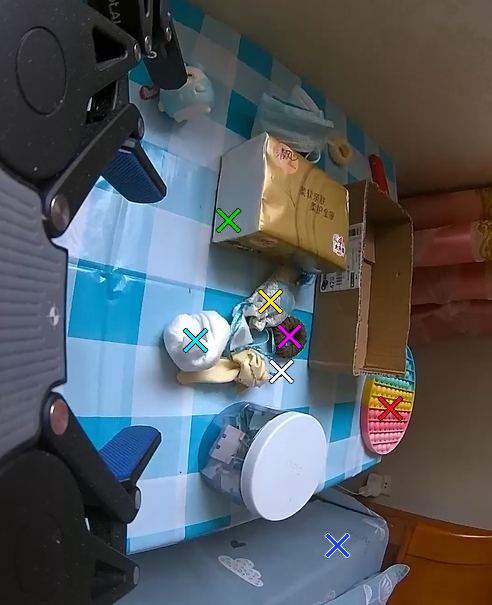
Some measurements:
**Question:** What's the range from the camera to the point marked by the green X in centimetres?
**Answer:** 29.1

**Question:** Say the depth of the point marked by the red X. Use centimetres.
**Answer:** 53.7

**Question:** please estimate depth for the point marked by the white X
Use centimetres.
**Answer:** 33.4

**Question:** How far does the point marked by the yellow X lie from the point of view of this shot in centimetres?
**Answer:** 31.9

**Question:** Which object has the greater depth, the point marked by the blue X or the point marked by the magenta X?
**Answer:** point marked by the blue X

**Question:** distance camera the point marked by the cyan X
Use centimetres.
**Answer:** 25.0

